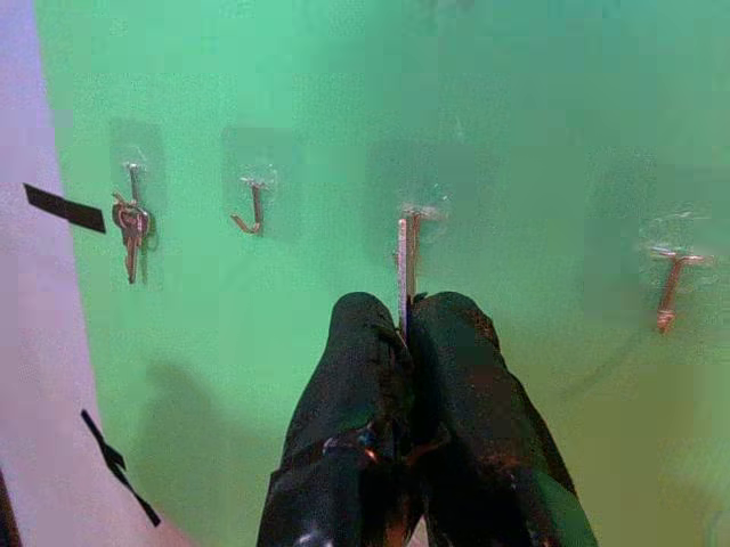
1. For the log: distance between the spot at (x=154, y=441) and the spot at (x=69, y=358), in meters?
0.108
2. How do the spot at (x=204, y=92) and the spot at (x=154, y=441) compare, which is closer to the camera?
spot at (x=204, y=92)
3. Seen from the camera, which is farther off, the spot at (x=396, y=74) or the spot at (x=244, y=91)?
spot at (x=244, y=91)
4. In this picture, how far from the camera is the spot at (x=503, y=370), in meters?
0.071
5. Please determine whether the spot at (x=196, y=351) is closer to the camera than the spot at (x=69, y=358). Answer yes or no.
yes
